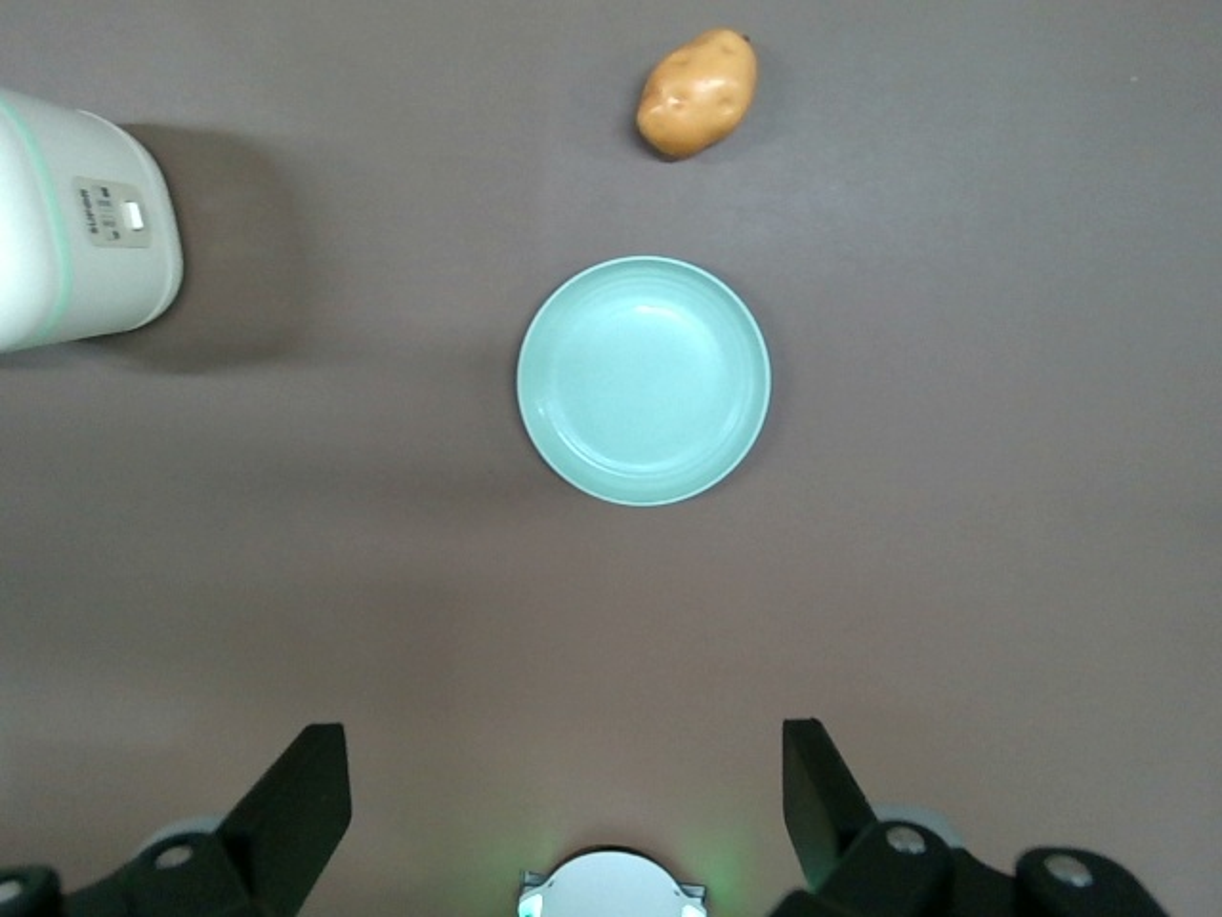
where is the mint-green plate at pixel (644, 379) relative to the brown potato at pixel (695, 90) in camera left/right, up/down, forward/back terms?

3.2 cm to the left, then 18.8 cm down, then 8.9 cm forward.

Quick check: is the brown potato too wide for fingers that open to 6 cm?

Yes.

